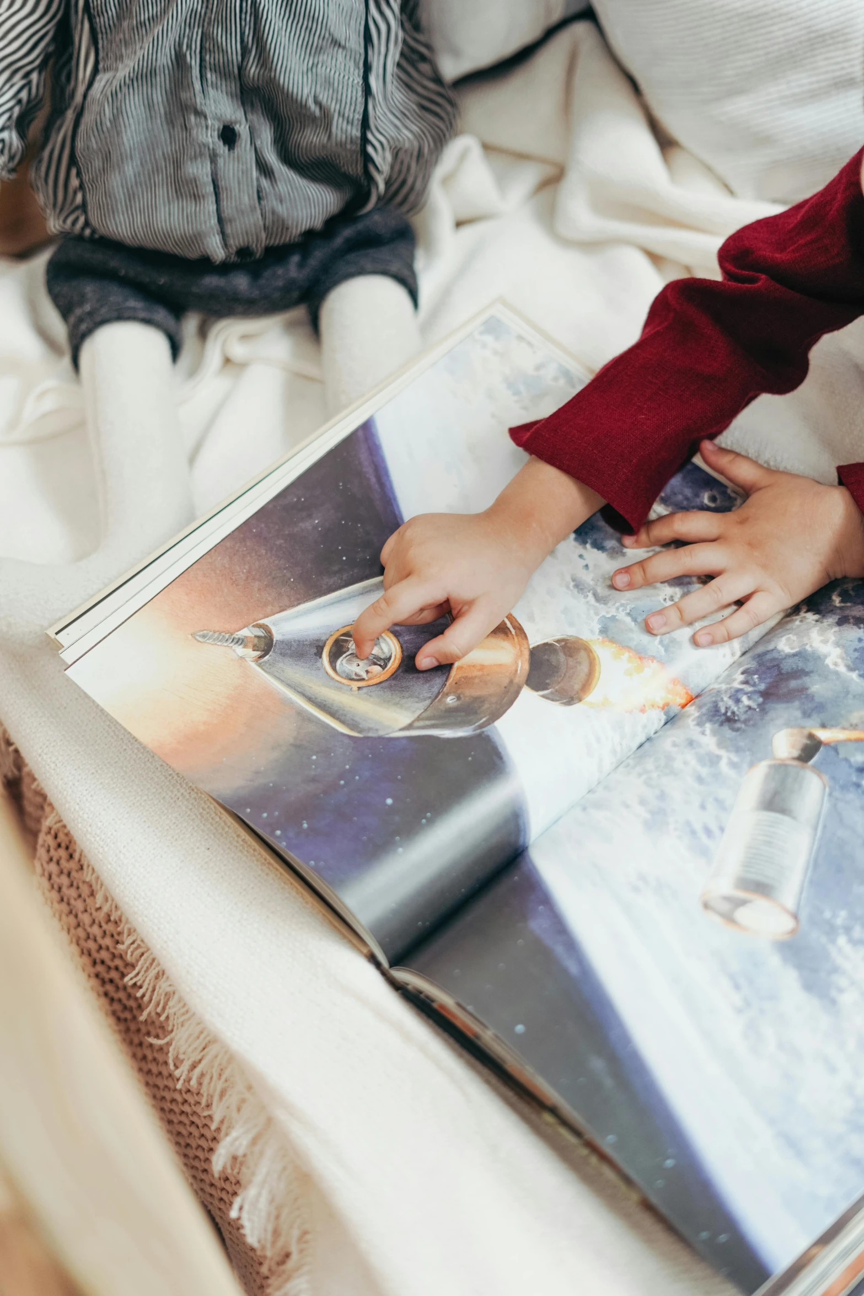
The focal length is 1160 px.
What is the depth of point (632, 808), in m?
0.409
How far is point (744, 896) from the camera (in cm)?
38.9
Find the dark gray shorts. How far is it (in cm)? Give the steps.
Pixel: (223, 288)
Endpoints: (52, 298), (412, 252)
Size in the image = sqrt((412 - 52)^2 + (298 - 252)^2) = 363 px
Physical size: about 18.0 cm
Depth = focal length * physical size / size in the image = 1160 * 18.0 / 363 = 57.5 cm
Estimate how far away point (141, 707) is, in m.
0.417
